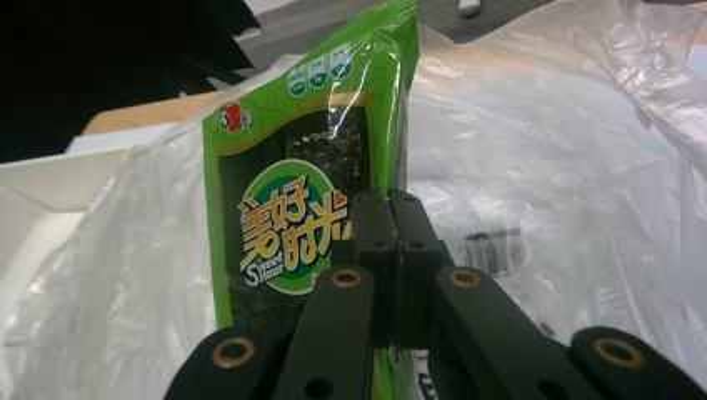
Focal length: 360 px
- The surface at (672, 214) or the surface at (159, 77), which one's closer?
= surface at (672, 214)
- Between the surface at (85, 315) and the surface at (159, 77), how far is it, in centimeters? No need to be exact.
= 149
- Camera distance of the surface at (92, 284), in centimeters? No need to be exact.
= 19
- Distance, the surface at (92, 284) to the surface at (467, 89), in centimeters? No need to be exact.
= 24
